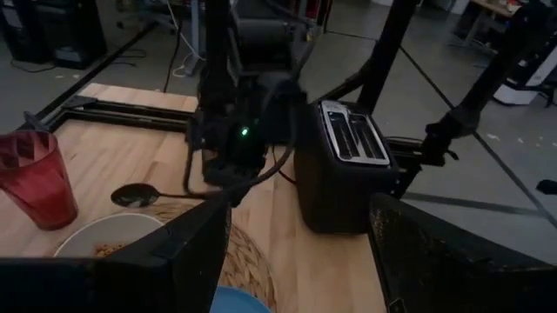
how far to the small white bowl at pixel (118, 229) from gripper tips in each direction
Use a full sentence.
The hand-frame displacement from the fingertips to the small white bowl at pixel (118, 229) is 10.3 inches to the left, 7.6 inches down and 10.7 inches forward.
